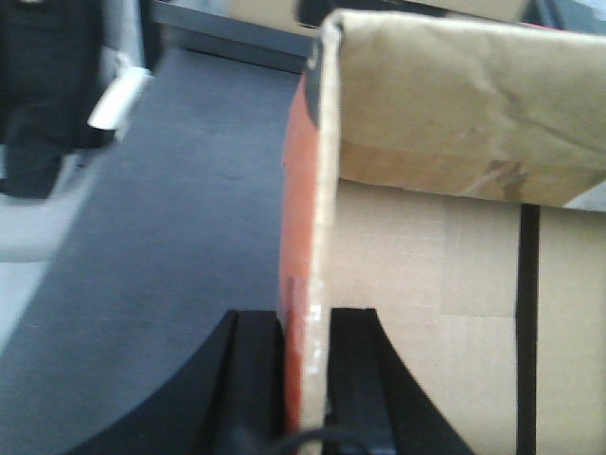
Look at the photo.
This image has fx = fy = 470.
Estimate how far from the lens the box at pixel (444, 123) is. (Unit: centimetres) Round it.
roughly 16 centimetres
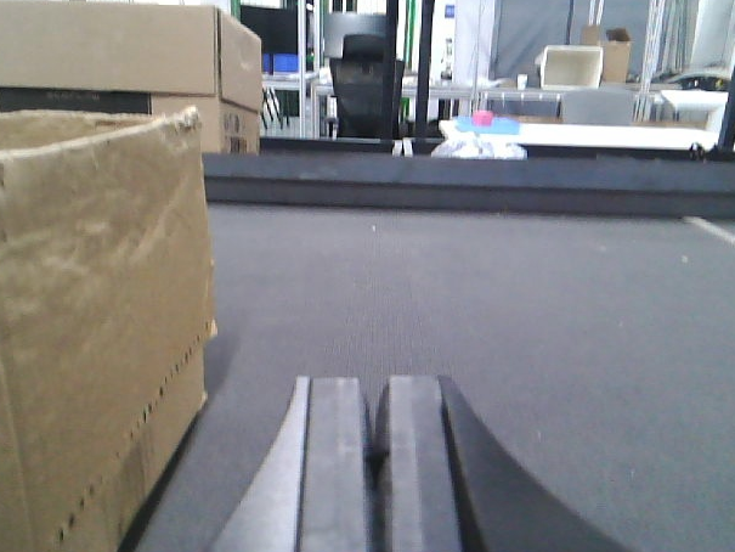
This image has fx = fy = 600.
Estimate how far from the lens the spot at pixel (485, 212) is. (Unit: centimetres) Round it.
roughly 96 centimetres
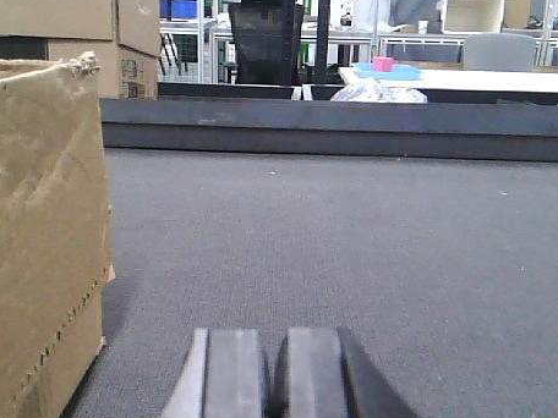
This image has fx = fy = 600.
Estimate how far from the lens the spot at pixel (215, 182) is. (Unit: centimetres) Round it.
roughly 83 centimetres
